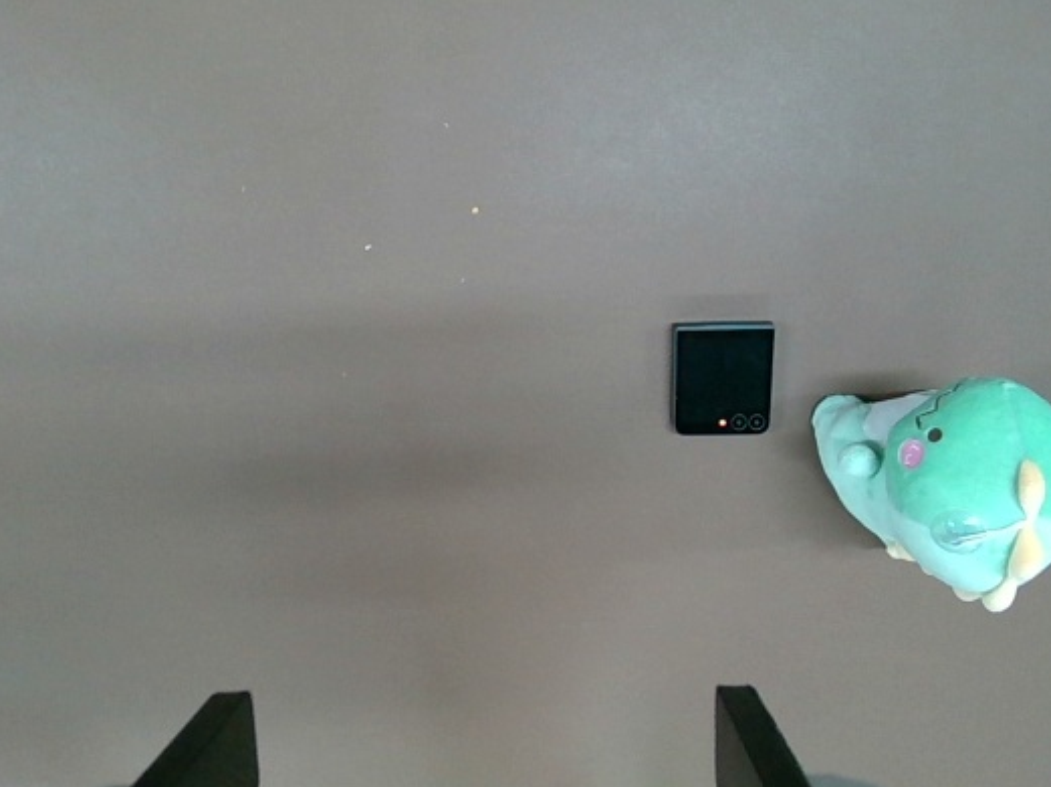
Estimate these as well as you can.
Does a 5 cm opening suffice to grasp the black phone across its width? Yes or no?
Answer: No.
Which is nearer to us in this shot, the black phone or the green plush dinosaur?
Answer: The green plush dinosaur.
